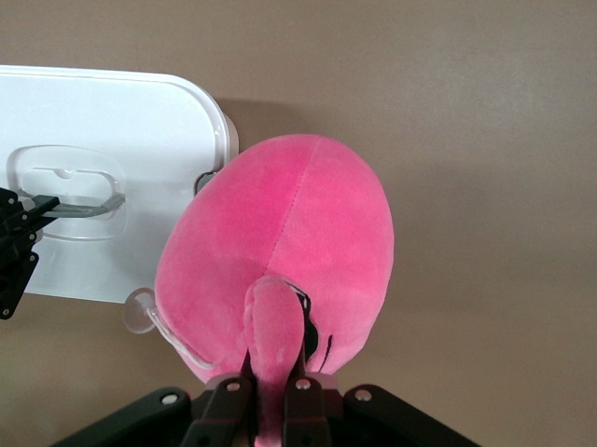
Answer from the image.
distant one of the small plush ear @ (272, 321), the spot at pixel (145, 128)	The spot at pixel (145, 128).
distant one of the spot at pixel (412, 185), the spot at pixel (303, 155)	The spot at pixel (412, 185).
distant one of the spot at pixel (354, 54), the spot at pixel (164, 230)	The spot at pixel (354, 54).
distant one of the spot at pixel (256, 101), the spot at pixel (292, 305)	The spot at pixel (256, 101).
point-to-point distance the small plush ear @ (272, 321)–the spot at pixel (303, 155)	95 mm.
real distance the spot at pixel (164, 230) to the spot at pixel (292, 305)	271 mm.
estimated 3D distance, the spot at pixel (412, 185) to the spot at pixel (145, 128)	327 mm.
